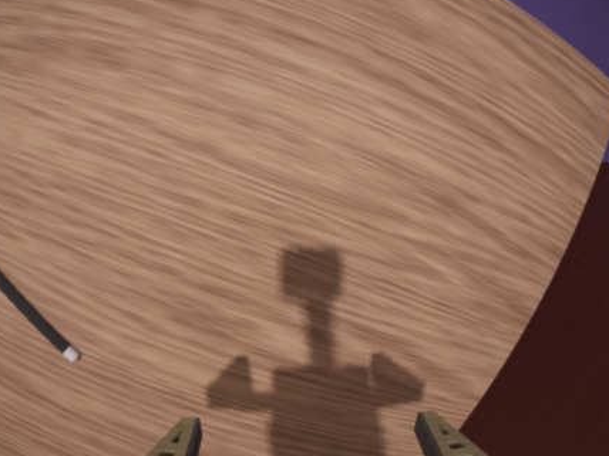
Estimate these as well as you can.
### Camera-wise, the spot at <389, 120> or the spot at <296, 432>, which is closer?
spot at <389, 120>

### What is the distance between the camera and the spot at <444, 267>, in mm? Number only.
230

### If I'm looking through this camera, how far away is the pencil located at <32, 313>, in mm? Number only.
212

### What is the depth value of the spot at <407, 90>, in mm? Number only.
203

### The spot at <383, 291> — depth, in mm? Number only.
231

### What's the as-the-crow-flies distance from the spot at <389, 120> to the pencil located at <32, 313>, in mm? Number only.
251

